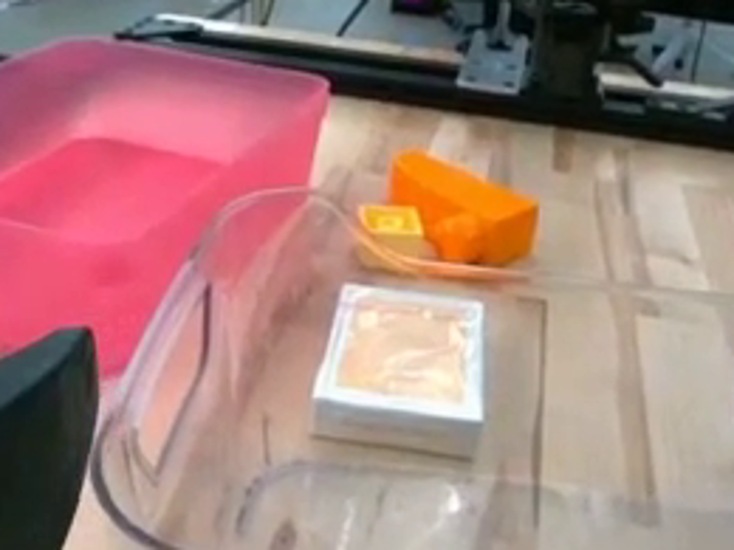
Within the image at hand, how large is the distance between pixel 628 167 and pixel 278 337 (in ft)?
1.166

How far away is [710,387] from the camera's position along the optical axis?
42.1cm

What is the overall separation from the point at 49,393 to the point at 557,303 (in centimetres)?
40.6

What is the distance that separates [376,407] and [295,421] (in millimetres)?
37

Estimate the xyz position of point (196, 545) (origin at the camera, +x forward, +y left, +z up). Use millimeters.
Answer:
(310, 57, -89)

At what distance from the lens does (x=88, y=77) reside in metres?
0.608

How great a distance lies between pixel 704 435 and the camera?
38.9 cm

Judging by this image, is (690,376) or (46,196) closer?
(690,376)

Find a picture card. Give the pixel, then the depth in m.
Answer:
(402,365), 0.377 m

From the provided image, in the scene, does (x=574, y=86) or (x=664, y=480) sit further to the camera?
(x=574, y=86)

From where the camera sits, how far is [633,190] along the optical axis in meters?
0.627

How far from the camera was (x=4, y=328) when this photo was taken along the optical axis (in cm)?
38.6

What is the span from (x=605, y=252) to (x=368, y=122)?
234mm

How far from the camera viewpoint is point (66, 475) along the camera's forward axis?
0.321 ft

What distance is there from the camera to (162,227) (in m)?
0.371

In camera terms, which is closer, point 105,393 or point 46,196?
point 105,393

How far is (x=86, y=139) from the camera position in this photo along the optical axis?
0.609 metres

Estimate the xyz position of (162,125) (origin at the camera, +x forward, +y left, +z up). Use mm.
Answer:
(605, 138, 101)
